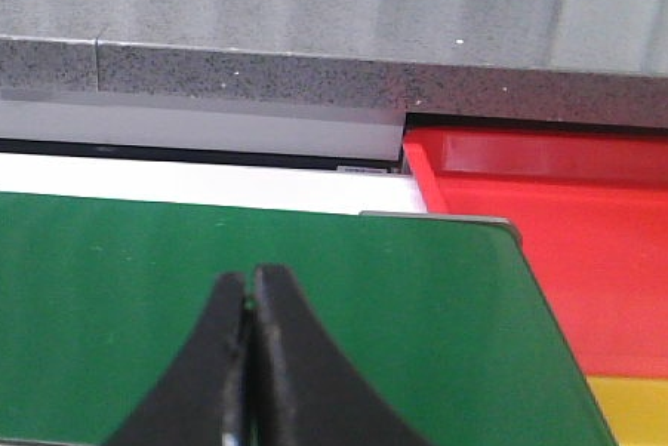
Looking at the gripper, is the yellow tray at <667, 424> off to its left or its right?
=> Going by the photo, right.
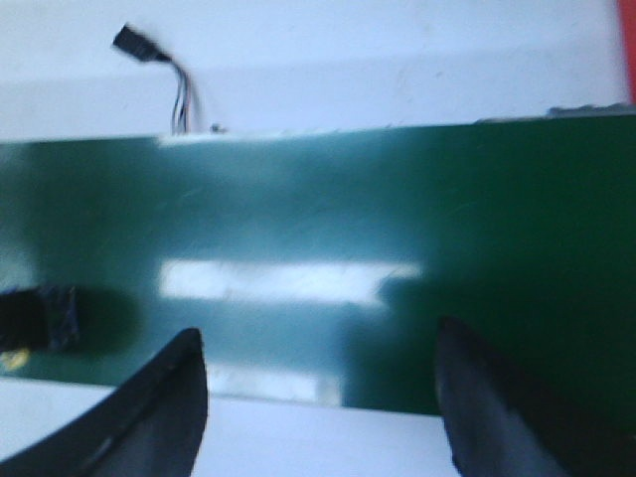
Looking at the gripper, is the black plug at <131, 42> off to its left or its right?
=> Going by the photo, left.
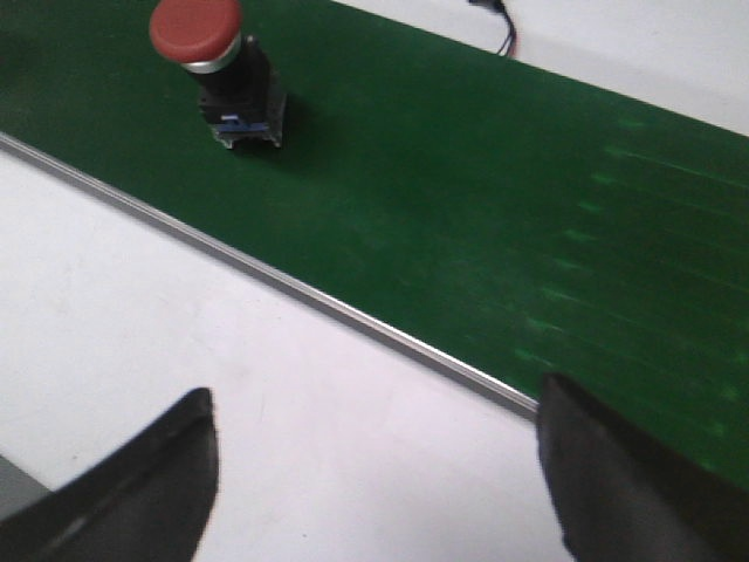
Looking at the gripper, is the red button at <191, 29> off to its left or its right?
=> Going by the photo, left.
